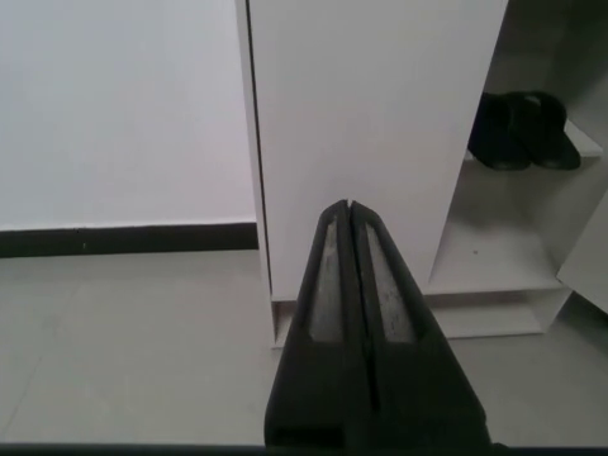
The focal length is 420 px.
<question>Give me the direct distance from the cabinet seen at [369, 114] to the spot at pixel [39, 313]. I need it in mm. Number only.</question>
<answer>711</answer>
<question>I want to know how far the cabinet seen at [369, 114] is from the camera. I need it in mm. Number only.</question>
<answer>429</answer>
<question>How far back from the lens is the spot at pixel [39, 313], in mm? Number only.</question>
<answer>776</answer>
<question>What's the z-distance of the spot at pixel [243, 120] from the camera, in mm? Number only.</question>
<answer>711</answer>
